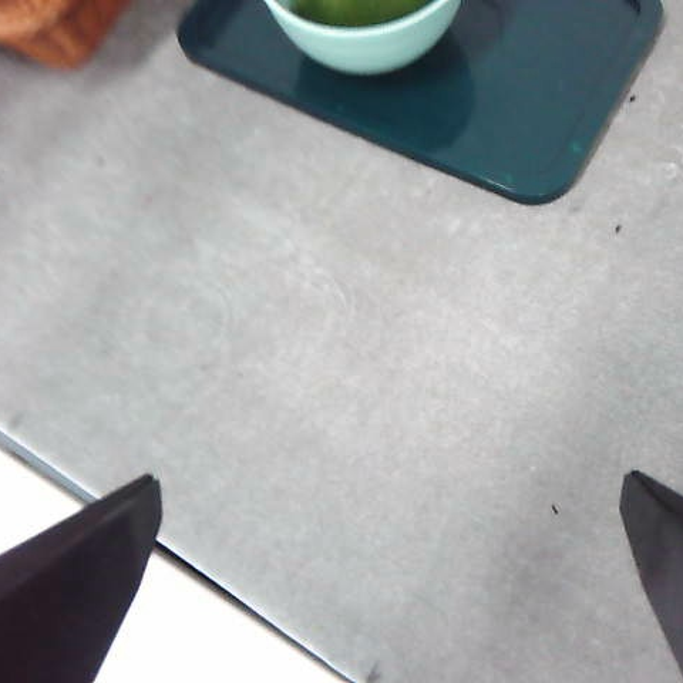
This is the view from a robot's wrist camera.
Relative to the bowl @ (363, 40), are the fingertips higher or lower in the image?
In the image, the fingertips appear lower than the bowl @ (363, 40).
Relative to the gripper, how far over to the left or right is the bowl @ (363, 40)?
15 mm left or so.
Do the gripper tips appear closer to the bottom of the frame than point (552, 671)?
No.
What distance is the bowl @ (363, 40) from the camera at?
328 mm, roughly.
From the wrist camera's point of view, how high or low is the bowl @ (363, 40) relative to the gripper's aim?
Shift 96 mm up to line up.
